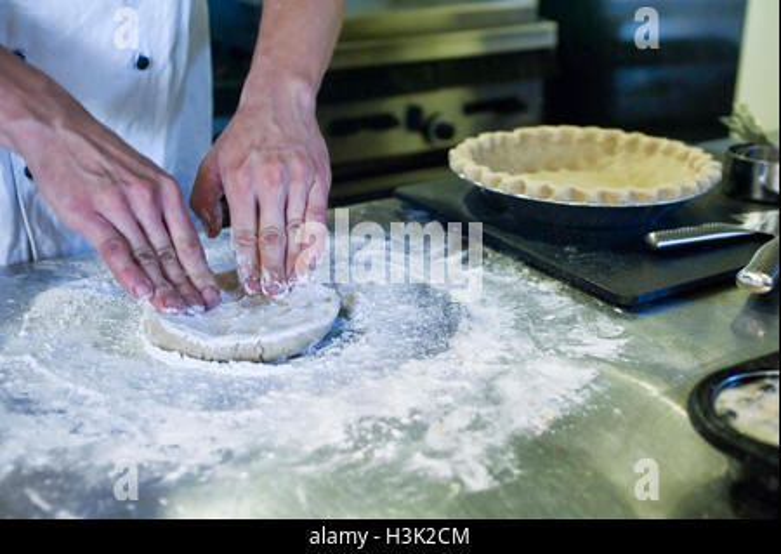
| larger by longest dimension, the pie crust in tin at pixel (585, 167) vs the disc of dough at pixel (247, 323) | the pie crust in tin |
| the metal baking pan at pixel (580, 209) size along longest axis | 22 centimetres |
| distance camera to the pie crust in tin at pixel (585, 167) | 124 centimetres |
| the metal baking pan at pixel (580, 209) depth estimate | 108 centimetres |
| the disc of dough at pixel (247, 323) camera distance | 96 centimetres |
